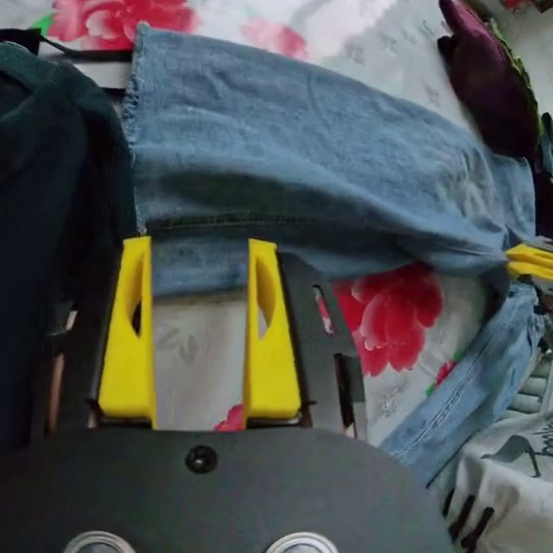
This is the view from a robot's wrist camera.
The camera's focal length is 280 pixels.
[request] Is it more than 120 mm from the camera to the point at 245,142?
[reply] yes
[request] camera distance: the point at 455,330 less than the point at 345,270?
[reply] no
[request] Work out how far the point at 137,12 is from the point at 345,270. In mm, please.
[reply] 295 mm
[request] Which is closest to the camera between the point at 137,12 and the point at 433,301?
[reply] the point at 137,12
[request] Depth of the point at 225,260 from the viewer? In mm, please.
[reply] 185 mm
